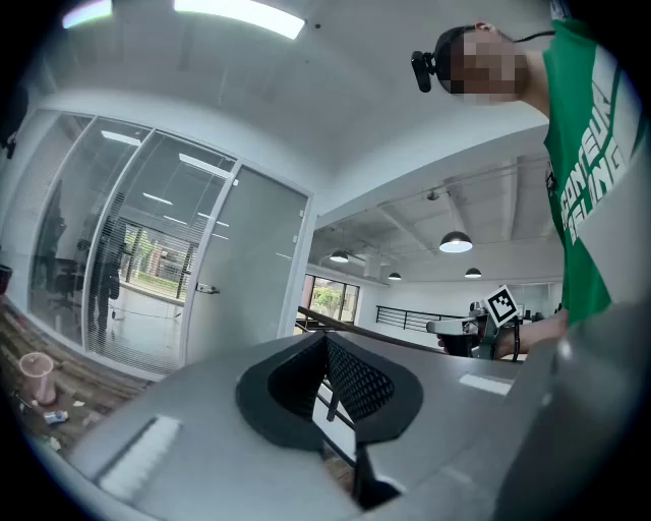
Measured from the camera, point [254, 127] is 1.3 m away.
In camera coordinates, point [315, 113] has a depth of 1.6 m.
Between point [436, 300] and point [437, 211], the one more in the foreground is point [437, 211].
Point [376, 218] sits 3.9 m from the camera.
